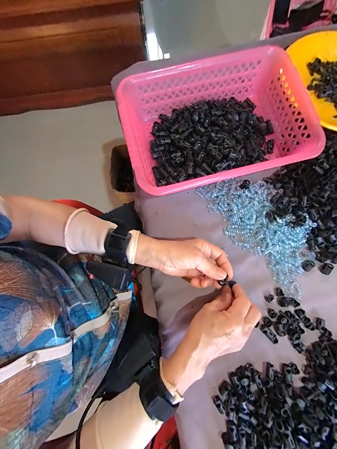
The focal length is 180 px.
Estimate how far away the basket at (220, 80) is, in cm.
33.0
